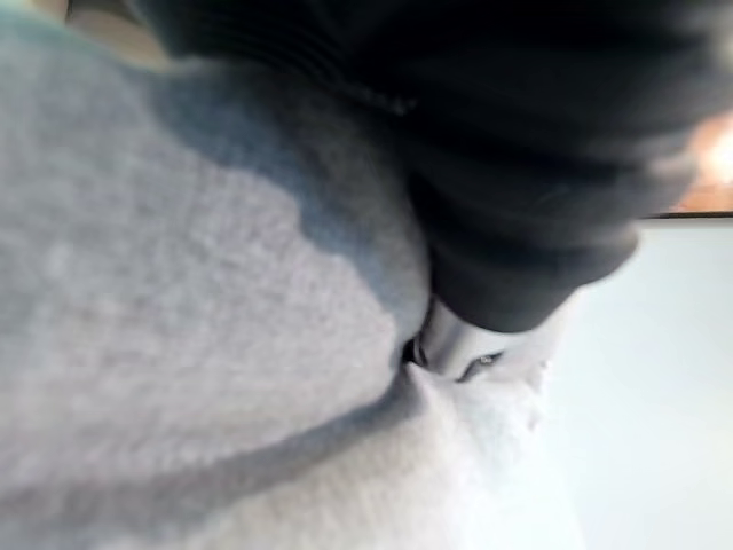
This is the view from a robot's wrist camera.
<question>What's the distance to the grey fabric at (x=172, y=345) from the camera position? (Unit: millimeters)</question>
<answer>53 millimeters</answer>
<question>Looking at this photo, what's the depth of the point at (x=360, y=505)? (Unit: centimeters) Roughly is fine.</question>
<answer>7 centimeters</answer>
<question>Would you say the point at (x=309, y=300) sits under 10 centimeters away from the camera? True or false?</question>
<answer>true</answer>
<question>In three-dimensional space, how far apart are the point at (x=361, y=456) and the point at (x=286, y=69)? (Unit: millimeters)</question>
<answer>79 millimeters</answer>
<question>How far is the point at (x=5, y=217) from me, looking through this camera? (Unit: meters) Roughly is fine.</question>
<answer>0.04 meters</answer>
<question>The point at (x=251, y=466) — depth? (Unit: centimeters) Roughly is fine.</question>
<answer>6 centimeters</answer>
